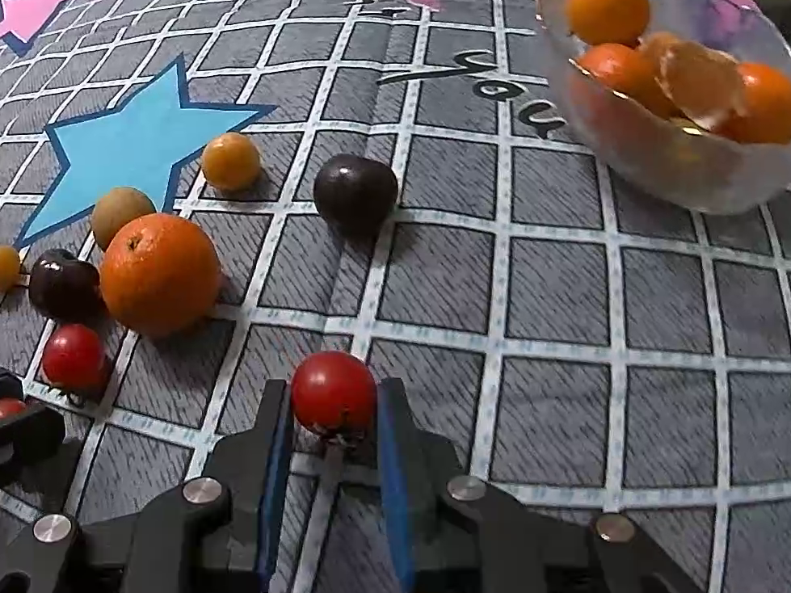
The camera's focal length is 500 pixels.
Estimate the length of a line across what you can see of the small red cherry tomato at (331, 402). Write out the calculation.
Physical size ≈ 2.2 cm
Edge pixels: (327, 439), (339, 351)
Size in the image = √((339 − 327)² + (439 − 351)²) = 89 px
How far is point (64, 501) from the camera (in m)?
0.131
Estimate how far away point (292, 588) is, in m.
0.111
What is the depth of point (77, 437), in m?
0.143
